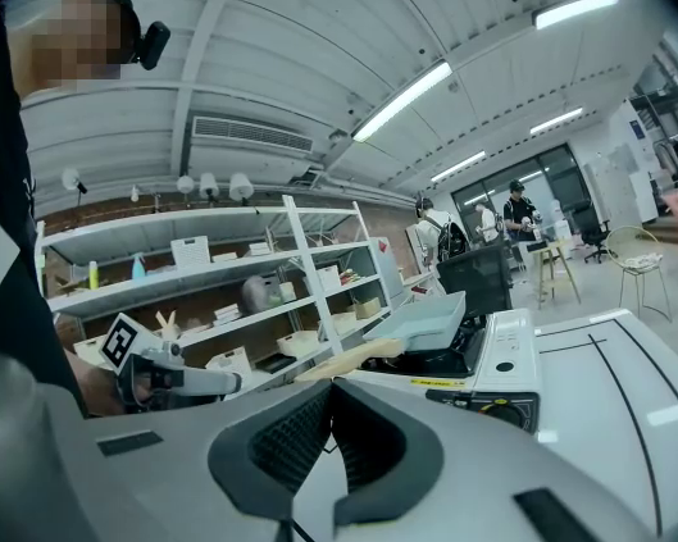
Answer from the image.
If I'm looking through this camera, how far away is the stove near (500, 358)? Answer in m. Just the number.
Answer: 0.204
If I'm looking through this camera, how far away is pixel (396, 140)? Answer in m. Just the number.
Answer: 2.647
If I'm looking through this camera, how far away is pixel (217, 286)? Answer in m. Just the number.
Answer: 1.665
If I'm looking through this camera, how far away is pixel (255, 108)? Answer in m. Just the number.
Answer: 1.493
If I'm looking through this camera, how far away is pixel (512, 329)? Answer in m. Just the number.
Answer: 0.260
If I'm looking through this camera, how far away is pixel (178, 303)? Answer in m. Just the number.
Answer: 1.407
